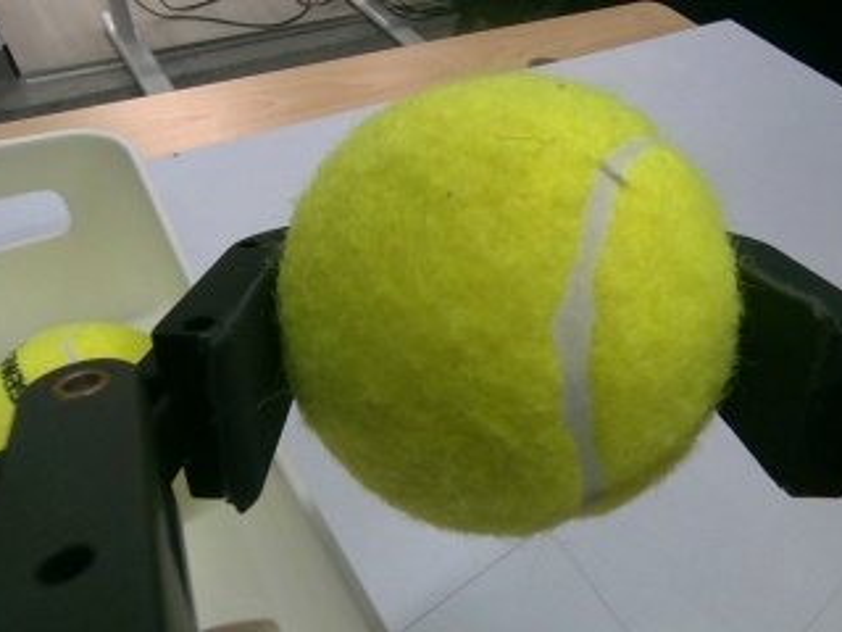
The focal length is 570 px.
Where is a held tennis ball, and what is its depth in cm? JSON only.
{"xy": [511, 298], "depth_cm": 5.4}
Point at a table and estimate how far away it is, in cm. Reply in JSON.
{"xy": [822, 169], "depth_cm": 46.4}
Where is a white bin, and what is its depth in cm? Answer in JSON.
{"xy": [98, 225], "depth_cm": 23.6}
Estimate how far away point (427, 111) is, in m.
0.062
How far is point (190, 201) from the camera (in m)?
0.330
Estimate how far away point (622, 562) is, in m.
0.236
